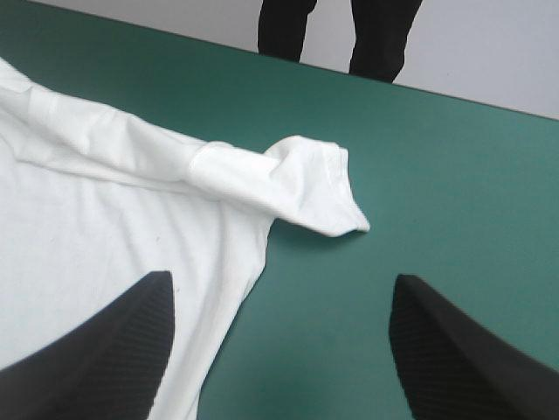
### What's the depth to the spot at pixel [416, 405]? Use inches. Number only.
4.1

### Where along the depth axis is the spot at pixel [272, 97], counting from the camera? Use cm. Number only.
48.4

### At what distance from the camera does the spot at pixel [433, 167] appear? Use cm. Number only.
45.1

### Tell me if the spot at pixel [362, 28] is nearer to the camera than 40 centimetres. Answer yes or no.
no

